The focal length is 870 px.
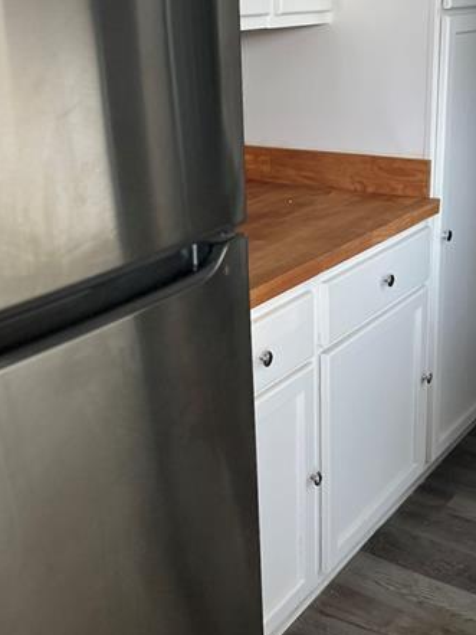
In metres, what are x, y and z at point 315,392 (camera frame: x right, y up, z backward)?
(0.17, -0.16, -1.97)

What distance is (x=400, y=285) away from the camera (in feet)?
7.39

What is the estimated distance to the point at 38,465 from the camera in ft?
2.82

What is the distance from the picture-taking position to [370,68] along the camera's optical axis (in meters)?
2.33

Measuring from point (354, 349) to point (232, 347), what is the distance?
3.29ft

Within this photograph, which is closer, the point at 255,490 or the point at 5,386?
the point at 5,386

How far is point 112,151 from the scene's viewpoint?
0.87 meters

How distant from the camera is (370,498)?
7.61 ft

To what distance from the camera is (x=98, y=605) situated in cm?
98

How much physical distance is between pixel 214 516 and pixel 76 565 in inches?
10.4

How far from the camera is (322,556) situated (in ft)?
6.97

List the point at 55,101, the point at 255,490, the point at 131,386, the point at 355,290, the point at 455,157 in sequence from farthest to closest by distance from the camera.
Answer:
the point at 455,157 → the point at 355,290 → the point at 255,490 → the point at 131,386 → the point at 55,101

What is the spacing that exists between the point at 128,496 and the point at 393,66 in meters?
1.65

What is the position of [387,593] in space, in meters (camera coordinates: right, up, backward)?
(0.36, -0.66, -2.21)

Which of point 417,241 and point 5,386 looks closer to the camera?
point 5,386

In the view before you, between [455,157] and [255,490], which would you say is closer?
[255,490]

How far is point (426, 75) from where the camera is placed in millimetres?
2247

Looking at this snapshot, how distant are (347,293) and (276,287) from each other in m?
0.32

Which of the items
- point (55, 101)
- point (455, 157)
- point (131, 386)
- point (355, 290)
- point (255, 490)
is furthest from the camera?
point (455, 157)

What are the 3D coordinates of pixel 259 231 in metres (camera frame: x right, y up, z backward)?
(0.05, 0.21, -2.08)

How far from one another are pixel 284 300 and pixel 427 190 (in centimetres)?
75

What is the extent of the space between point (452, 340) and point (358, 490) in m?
0.61

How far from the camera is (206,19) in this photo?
97 cm
